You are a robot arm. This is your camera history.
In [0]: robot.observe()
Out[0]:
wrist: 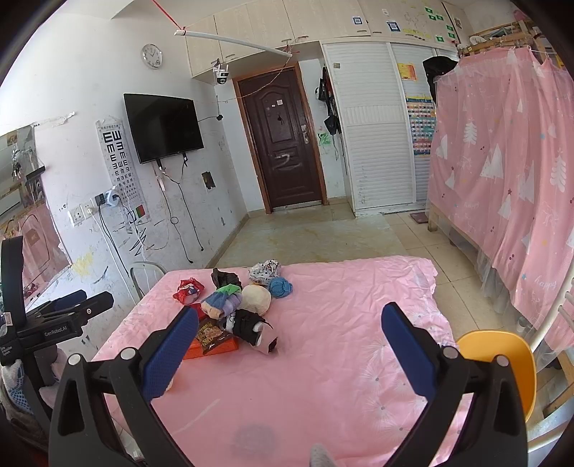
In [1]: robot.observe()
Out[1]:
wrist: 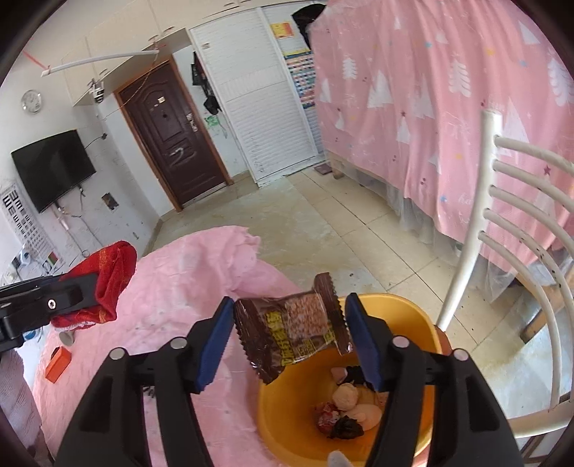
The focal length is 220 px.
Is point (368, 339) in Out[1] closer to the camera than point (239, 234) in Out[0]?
yes
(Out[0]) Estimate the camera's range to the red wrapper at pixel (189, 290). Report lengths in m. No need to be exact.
0.4
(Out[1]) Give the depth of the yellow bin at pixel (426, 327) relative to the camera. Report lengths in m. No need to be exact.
0.2
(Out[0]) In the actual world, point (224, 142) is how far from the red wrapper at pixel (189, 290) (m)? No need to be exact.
2.7
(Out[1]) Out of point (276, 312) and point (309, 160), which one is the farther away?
point (309, 160)
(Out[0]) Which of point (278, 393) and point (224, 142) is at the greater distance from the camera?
point (224, 142)
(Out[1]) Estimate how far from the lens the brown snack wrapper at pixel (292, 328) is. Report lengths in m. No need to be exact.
0.1
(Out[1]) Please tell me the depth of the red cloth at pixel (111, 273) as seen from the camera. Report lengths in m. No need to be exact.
0.1
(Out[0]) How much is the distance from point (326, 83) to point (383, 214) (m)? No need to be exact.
1.6
